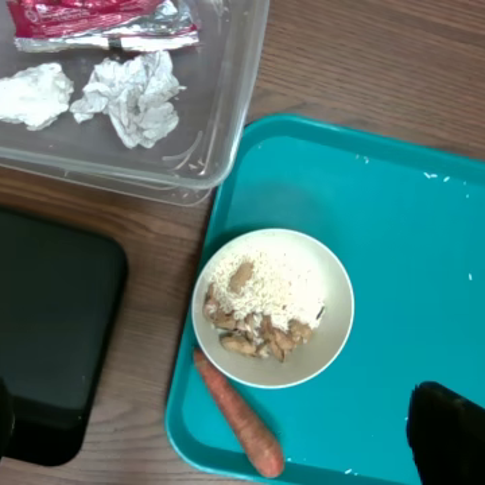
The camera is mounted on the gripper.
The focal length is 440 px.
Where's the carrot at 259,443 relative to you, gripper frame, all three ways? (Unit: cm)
It needs 3.9 centimetres to the right, 22.8 centimetres down and 17.4 centimetres forward.

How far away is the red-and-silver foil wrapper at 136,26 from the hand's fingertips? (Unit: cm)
approx 28.2 centimetres

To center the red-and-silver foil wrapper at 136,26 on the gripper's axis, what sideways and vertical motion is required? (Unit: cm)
In the gripper frame, pointing the fingers straight at the red-and-silver foil wrapper at 136,26 calls for a shift of 5.2 centimetres to the left and 7.5 centimetres up.

